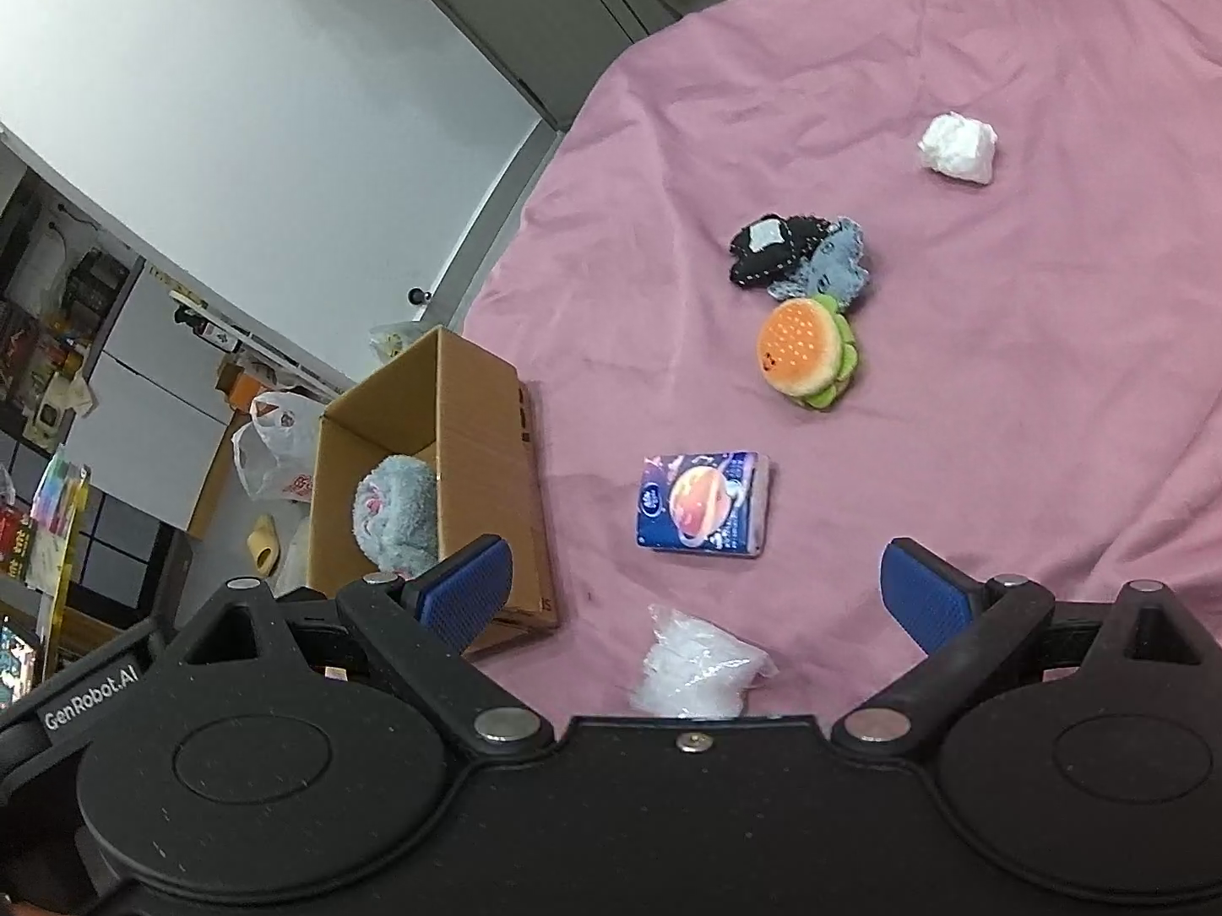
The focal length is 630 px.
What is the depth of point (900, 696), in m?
0.06
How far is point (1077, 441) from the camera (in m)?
0.24
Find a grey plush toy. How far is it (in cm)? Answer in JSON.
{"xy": [396, 499], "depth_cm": 38.8}
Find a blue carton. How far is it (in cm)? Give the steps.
Pixel: (701, 503)
Endpoints: (698, 553), (706, 452)
Size in pixels = √((706 - 698)² + (553 - 452)²) = 101 px
True size ≈ 5.2 cm
Distance = focal length × true size / size in pixels = 630 × 5.2 / 101 = 32.4 cm
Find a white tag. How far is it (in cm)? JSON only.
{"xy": [767, 232], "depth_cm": 39.0}
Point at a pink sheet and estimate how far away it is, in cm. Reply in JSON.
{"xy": [1105, 385], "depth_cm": 24.3}
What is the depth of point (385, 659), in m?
0.07
